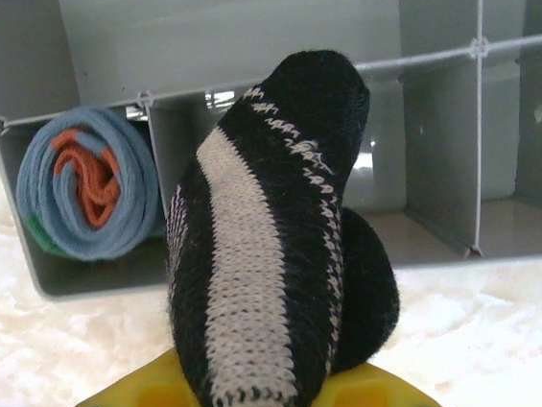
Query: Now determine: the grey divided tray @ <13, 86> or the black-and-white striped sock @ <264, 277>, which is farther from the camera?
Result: the grey divided tray
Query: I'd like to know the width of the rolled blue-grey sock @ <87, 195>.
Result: approx. 5.7 cm
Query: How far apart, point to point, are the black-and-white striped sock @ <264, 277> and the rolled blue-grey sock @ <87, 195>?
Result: approx. 9.2 cm
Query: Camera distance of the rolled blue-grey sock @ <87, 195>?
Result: approx. 13.7 cm
